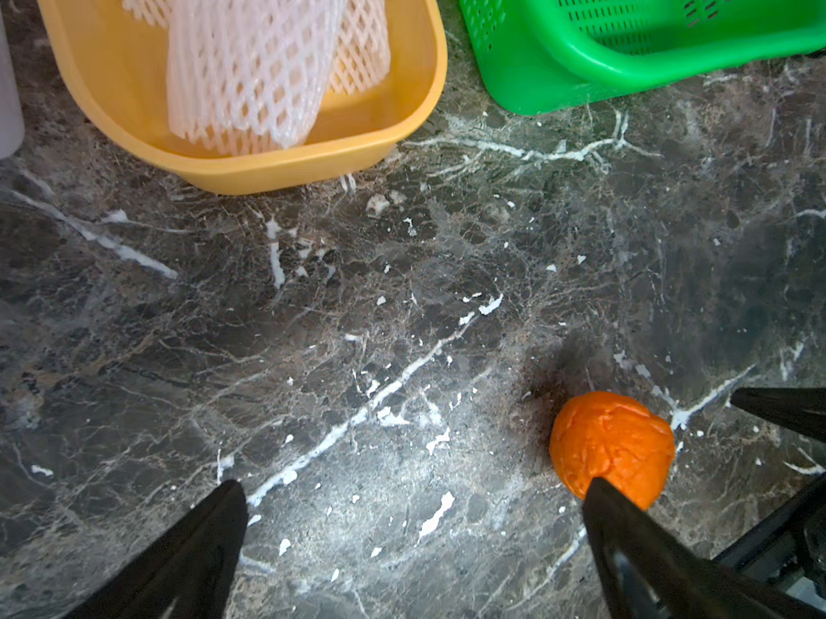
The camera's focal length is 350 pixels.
From the gripper, is the orange located at (610, 439) toward the right or left edge of the image?
right

Relative to the green basket located at (559, 52), which way is the yellow tub located at (111, 52) in the photo: right or left?
left

To be placed on the orange located at (610, 439), does the yellow tub located at (111, 52) have to go down or up in the frame?
down

Moving the gripper 10 centimeters ahead, are its fingertips carried past the orange located at (610, 439)? Answer yes or no.
yes

